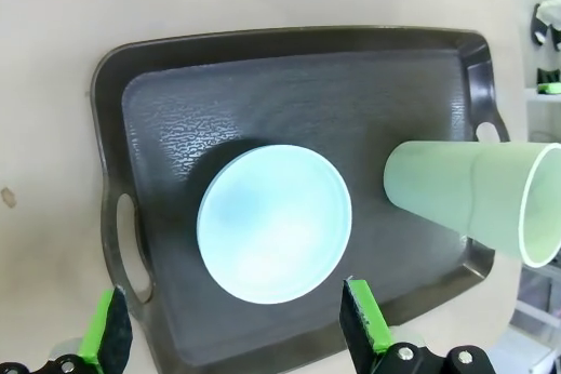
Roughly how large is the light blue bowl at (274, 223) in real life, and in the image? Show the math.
Real span ≈ 11.3 cm
Edge pixels: (274, 145), (274, 304)
Span in pixels = 304 − 145 = 159 px
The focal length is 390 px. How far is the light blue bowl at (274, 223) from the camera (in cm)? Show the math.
Distance from the camera = focal length × real span ÷ span in pixels = 390 × 11.3 ÷ 159 = 27.7 cm
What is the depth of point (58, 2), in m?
0.24
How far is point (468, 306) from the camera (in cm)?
45.6
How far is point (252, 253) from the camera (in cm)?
26.2
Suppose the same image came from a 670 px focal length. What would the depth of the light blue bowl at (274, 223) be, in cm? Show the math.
Distance from the camera = focal length × real span ÷ span in pixels = 670 × 11.3 ÷ 159 = 47.6 cm
